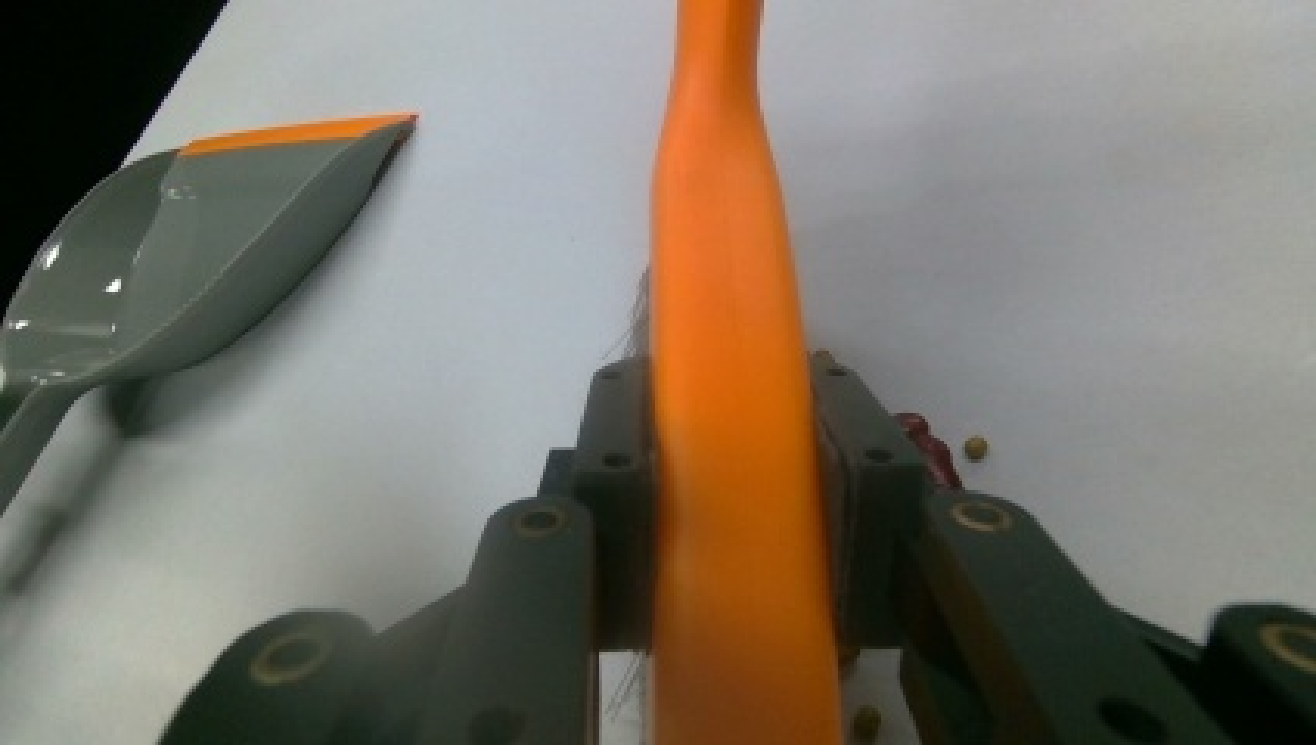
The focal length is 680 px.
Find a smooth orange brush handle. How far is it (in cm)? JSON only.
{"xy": [746, 690], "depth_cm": 7.0}
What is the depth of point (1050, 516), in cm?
12.1
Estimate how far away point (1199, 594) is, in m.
0.108
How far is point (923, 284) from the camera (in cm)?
15.1
